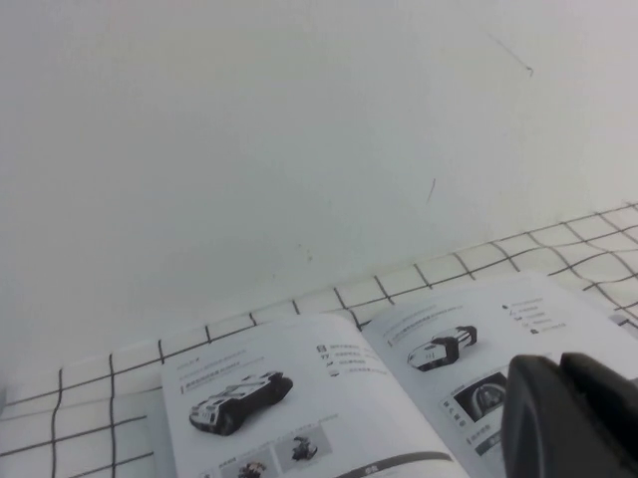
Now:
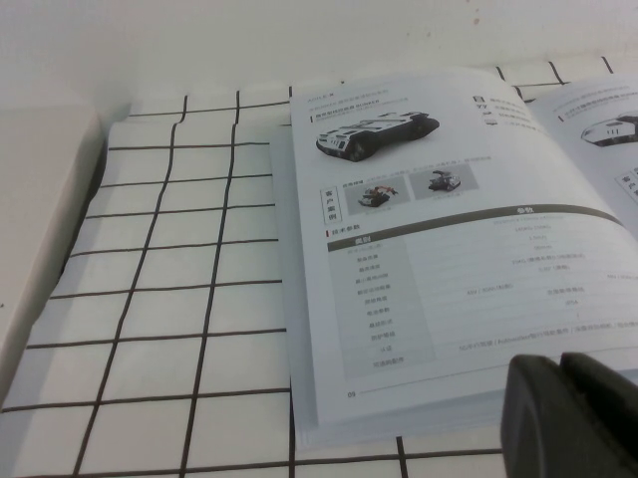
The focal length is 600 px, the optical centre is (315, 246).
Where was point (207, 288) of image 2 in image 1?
out of view
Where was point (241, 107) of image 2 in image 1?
[115, 372]
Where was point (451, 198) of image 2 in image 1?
[311, 467]
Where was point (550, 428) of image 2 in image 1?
on the gripper
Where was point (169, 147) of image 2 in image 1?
[51, 442]
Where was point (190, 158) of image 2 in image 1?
[73, 451]
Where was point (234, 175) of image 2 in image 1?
[118, 462]
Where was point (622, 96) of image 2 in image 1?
[432, 315]
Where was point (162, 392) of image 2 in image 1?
out of view
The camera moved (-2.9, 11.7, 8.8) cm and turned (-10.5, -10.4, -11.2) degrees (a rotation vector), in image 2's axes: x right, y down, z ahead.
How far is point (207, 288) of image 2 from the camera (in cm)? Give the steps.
Match in image 1: out of view, so can't triangulate
Depth by eye ≈ 38.9 cm
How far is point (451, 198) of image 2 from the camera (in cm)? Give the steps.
Match in image 1: (311, 467)
Lens distortion: small
Without the rotation = (311, 467) rotated by (10.5, 10.4, 11.2) degrees = (387, 356)
Disparity in y = 356 - 198 = 158 px
Pixels from centre = 356 - 246 = 110 px
Depth = (focal length * move down - pixels from centre * move ahead) / disparity = (600 * 11.7 - 110 * 8.8) / 158 = (7020 - 968) / 158 = 6052 / 158 = 38.3 cm
